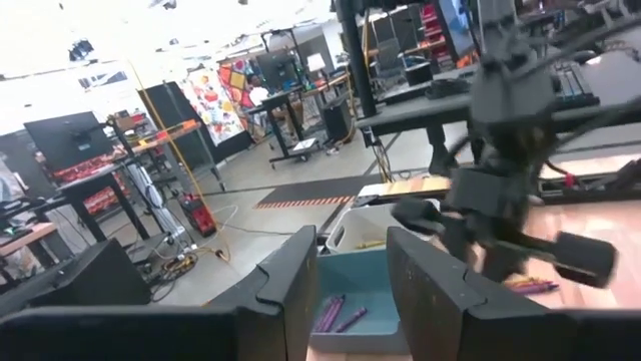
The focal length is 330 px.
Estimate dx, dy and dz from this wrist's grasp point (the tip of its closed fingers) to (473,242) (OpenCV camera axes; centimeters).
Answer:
(13.2, 3.6, 19.6)

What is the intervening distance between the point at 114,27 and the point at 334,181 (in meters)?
3.745

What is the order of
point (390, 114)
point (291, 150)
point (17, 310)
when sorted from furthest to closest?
point (291, 150), point (17, 310), point (390, 114)

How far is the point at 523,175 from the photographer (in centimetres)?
29.2

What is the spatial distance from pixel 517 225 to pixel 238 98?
5.771m

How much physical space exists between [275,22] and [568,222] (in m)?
5.420

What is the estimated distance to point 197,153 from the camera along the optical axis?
456.3 centimetres

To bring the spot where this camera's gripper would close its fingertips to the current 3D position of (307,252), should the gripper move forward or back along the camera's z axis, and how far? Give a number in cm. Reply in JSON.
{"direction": "back", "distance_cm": 2.6}

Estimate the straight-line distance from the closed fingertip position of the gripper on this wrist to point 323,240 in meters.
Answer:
0.595

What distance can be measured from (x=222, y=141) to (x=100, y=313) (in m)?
5.854

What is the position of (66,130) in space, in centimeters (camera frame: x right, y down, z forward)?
(-212.7, -43.5, 265.7)

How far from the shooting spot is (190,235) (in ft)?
11.179

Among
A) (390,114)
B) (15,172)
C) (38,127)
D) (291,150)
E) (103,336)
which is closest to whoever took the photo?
(103,336)

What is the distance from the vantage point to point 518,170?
29.6cm

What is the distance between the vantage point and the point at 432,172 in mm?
2832

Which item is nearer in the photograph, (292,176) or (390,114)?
(390,114)

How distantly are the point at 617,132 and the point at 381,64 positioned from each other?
3317mm

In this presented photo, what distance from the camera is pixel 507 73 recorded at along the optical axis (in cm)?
27.2

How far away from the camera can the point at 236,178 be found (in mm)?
4836

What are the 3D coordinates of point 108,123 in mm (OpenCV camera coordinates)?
(-2029, -563, 3037)

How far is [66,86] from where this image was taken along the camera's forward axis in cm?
427.1

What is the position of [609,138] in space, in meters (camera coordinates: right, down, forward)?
(2.013, -0.313, 2.257)

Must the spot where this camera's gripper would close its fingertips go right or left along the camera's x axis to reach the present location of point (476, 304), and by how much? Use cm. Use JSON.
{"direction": "right", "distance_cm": 1.8}

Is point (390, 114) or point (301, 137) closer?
point (390, 114)

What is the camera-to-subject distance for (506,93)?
26.6 centimetres

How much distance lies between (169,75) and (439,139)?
4.199 m

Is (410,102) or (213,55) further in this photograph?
(213,55)
